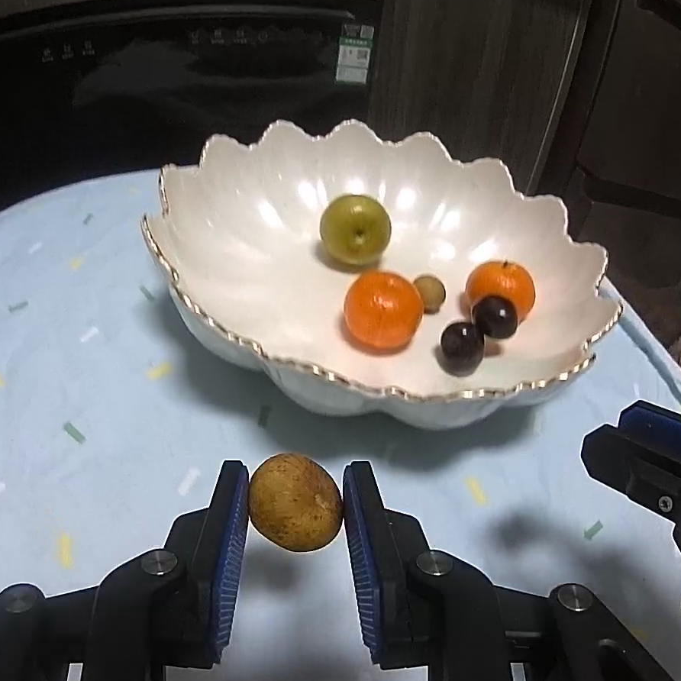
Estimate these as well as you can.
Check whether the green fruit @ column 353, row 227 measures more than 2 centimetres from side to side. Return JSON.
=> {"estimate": true}
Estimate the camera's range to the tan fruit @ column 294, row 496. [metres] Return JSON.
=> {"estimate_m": 0.114}
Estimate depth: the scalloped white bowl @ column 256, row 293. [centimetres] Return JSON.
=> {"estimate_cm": 29.0}
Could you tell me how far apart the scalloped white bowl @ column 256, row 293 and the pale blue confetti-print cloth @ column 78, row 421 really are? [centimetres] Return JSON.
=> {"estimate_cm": 13.2}
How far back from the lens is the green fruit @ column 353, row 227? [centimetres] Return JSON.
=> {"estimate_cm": 29.1}
